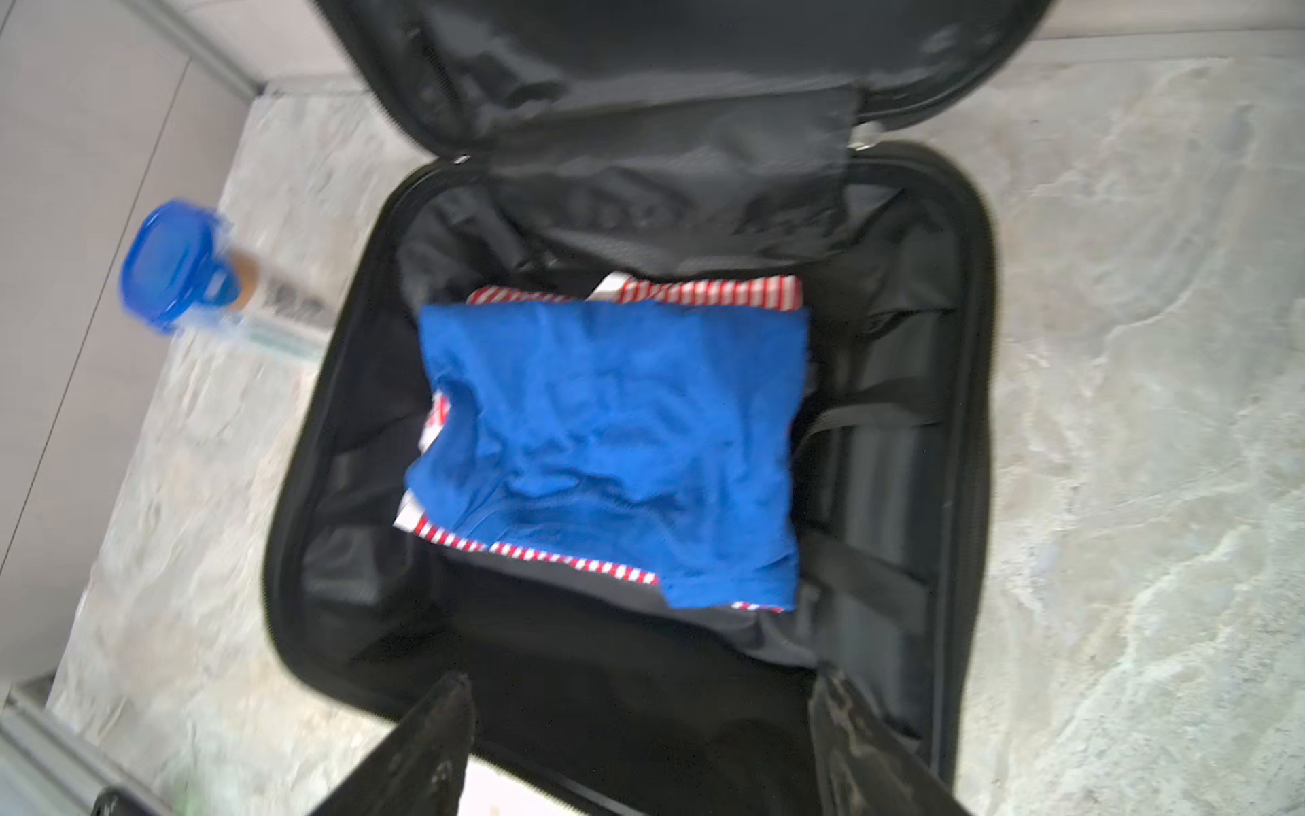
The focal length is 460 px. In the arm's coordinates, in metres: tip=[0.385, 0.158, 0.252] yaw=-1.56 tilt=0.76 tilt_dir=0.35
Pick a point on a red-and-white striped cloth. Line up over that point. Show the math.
Red-and-white striped cloth: pixel (768, 293)
Spot straight below the gripper: (724, 604)
Offset right in the picture: about 0.040 m
Offset up in the picture: about 0.179 m
Picture right, in the arm's axes = (cos(yaw), sin(yaw)) = (cos(-1.56), sin(-1.56)) = (0.011, -1.000)
Picture up, in the arm's axes = (-sin(yaw), cos(yaw)) = (1.000, 0.011)
Move = offset right * picture right + offset up * picture up = 0.040 * (0.011, -1.000) + 0.179 * (1.000, 0.011) = (0.179, -0.038) m
New position = tip + move = (0.385, 0.158) + (0.179, -0.038) = (0.564, 0.120) m
Length of the move = sqrt(0.179^2 + (-0.038)^2) = 0.183 m
Already lined up (within 0.02 m)? 0.183 >= 0.02, so no
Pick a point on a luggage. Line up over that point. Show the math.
Luggage: pixel (641, 134)
Spot straight below the gripper: (724, 604)
Offset right in the picture: about -0.026 m
Offset up in the picture: about 0.254 m
Picture right, in the arm's axes = (cos(yaw), sin(yaw)) = (cos(-1.56), sin(-1.56)) = (0.011, -1.000)
Picture up, in the arm's axes = (-sin(yaw), cos(yaw)) = (1.000, 0.011)
Move = offset right * picture right + offset up * picture up = -0.026 * (0.011, -1.000) + 0.254 * (1.000, 0.011) = (0.254, 0.029) m
New position = tip + move = (0.385, 0.158) + (0.254, 0.029) = (0.639, 0.187) m
Length of the move = sqrt(0.254^2 + 0.029^2) = 0.256 m
Already lined up (within 0.02 m)? 0.256 >= 0.02, so no
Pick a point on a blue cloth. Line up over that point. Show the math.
Blue cloth: pixel (609, 449)
Spot straight below the gripper: (724, 604)
Offset right in the picture: about -0.066 m
Offset up in the picture: about 0.091 m
Picture right, in the arm's axes = (cos(yaw), sin(yaw)) = (cos(-1.56), sin(-1.56)) = (0.011, -1.000)
Picture up, in the arm's axes = (-sin(yaw), cos(yaw)) = (1.000, 0.011)
Move = offset right * picture right + offset up * picture up = -0.066 * (0.011, -1.000) + 0.091 * (1.000, 0.011) = (0.090, 0.067) m
New position = tip + move = (0.385, 0.158) + (0.090, 0.067) = (0.475, 0.225) m
Length of the move = sqrt(0.090^2 + 0.067^2) = 0.112 m
Already lined up (within 0.02 m)? 0.112 >= 0.02, so no
